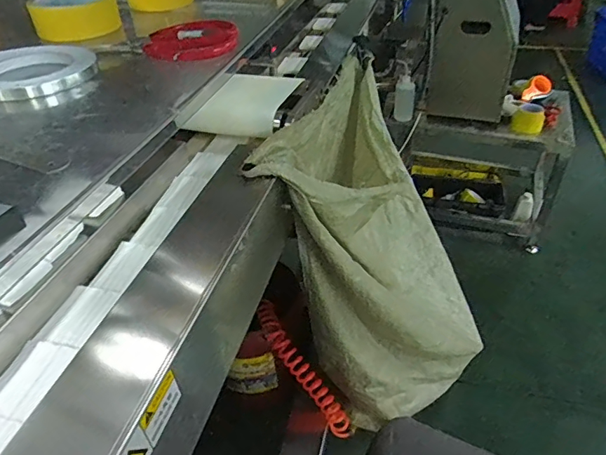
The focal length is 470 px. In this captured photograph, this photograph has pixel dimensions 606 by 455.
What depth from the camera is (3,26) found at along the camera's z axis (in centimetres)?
81.2

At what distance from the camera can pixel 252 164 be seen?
2.364 ft

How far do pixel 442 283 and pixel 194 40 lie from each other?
1.032 meters

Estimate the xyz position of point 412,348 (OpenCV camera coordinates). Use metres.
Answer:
(0.258, 0.285, 1.095)

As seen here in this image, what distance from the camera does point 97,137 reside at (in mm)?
343

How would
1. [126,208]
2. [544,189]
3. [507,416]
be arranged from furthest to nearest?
1. [544,189]
2. [507,416]
3. [126,208]

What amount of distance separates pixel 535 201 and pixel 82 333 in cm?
171.8

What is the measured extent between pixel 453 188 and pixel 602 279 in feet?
2.132

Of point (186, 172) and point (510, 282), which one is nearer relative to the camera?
point (186, 172)

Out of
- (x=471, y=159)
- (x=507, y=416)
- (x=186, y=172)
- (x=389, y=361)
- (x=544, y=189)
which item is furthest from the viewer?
(x=471, y=159)

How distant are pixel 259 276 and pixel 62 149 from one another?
0.570 metres

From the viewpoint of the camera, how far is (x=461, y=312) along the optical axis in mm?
1294

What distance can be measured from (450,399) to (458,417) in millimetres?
53

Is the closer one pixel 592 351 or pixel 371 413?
pixel 371 413

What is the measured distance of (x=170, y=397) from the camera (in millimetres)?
465

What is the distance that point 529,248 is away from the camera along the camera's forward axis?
5.985ft

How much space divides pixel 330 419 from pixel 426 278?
0.461 metres

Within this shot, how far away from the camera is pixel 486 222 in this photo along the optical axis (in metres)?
1.837

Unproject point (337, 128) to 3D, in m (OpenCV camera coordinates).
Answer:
(0.085, -0.243, 1.139)

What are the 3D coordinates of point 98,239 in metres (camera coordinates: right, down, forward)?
(-0.288, 0.016, 0.655)

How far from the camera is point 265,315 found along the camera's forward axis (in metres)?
1.185

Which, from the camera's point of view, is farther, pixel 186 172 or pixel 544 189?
pixel 544 189

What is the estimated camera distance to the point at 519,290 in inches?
74.22
